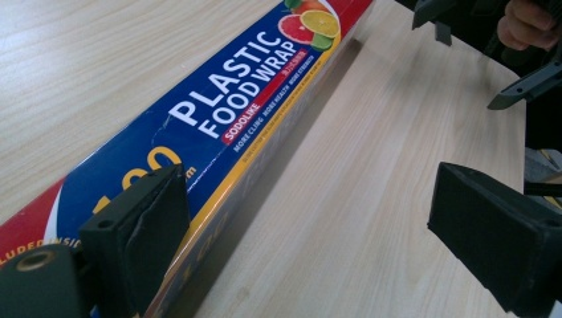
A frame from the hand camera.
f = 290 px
Is the point at (415,158) nearer than 10 cm to the camera or not? Reply YES or NO.
NO
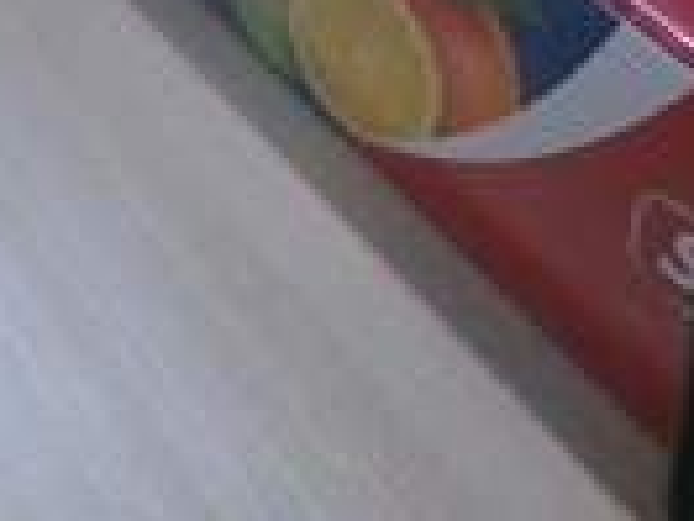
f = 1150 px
Is the point at (349,60) nearer than 7 cm to the camera or not? Reply YES or NO.
NO
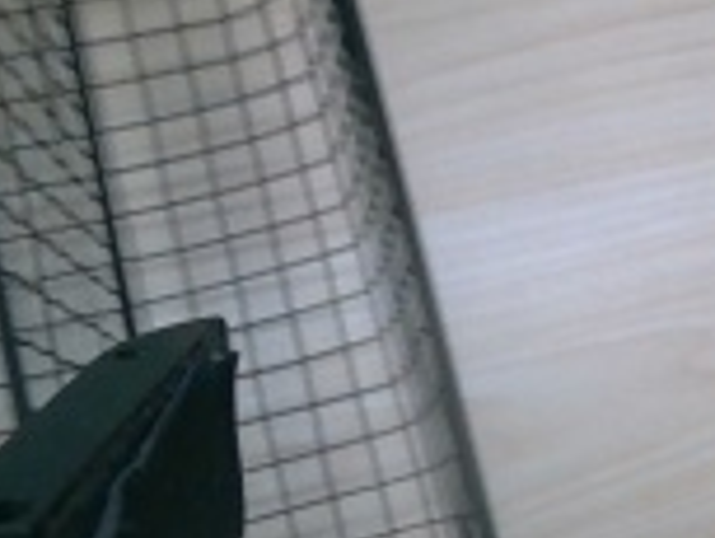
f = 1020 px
Is the point at (250,376) nearer than 40 cm to the camera or not? Reply YES or NO.
YES
